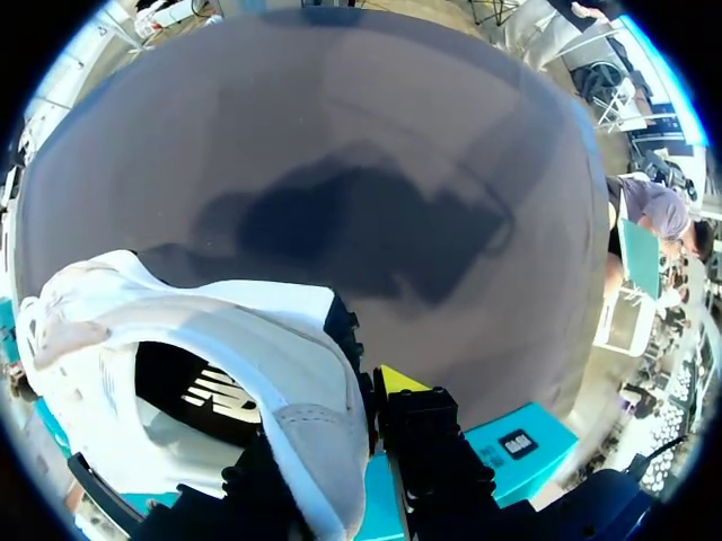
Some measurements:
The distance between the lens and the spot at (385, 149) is 213 mm.
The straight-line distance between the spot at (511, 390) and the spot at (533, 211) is 278 mm.
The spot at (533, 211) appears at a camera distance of 254 mm.
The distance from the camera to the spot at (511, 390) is 296 mm.
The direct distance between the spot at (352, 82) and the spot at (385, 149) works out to 91 mm.
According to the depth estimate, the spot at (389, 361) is 247 mm from the camera.
